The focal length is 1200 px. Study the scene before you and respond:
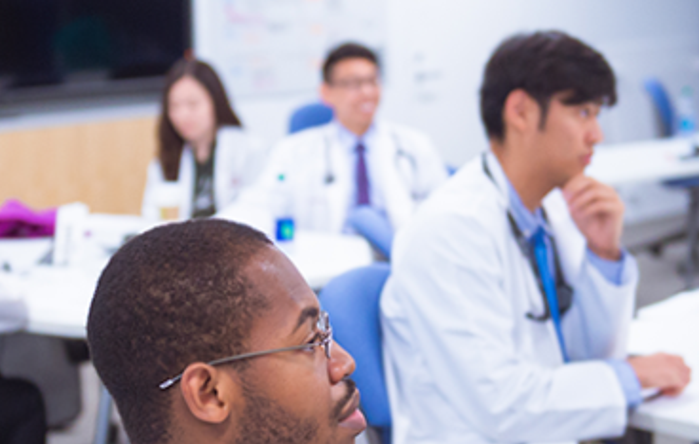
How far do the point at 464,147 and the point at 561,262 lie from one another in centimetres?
516

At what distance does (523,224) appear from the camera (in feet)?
7.45

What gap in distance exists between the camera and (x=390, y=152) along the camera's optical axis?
4.43 m

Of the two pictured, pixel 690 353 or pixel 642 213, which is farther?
pixel 642 213

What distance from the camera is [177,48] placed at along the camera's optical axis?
606 cm

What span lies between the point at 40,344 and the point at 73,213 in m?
0.56

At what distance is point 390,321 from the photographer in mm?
2152

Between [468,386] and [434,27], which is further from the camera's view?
[434,27]

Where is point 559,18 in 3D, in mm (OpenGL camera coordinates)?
(1398, 1365, -8150)

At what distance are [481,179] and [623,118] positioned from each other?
633 cm

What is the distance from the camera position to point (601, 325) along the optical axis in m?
2.34

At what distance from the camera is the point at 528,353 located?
2.22 m

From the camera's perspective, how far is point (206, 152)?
4601 mm

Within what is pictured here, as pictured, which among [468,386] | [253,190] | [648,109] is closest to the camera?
[468,386]

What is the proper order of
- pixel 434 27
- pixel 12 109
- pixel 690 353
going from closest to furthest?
1. pixel 690 353
2. pixel 12 109
3. pixel 434 27

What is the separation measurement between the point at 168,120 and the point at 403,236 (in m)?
2.55

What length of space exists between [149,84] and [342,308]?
412 cm

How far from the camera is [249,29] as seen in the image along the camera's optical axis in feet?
20.8

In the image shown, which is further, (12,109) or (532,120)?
(12,109)

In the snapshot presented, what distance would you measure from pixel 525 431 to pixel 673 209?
6.98 metres

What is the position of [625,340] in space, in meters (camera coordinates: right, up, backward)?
(0.54, -0.23, -2.36)

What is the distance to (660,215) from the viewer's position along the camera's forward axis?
8.59 m

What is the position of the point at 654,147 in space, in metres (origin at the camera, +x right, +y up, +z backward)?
(1.55, 0.38, -6.22)
